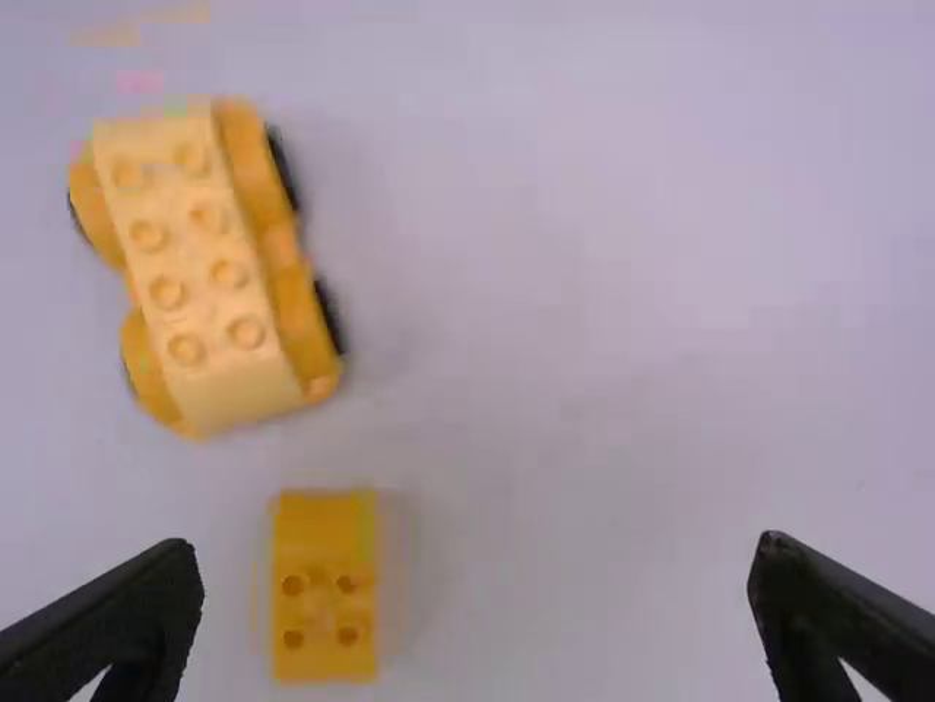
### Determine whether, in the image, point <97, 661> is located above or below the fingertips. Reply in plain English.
In the image, point <97, 661> is below the fingertips.

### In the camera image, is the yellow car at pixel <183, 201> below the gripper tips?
No.

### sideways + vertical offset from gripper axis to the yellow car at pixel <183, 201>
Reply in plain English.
To line the gripper up with the yellow car at pixel <183, 201> in its own frame, it should move 76 mm left and 44 mm up.

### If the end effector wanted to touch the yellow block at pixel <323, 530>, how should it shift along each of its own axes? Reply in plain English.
Using the gripper's own axes, the move from the fingertips to the yellow block at pixel <323, 530> is 45 mm left, 49 mm down and 61 mm forward.

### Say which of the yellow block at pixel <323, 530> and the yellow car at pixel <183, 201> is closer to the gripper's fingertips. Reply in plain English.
In the comparison of the yellow block at pixel <323, 530> and the yellow car, the gripper's nearest is the yellow block.

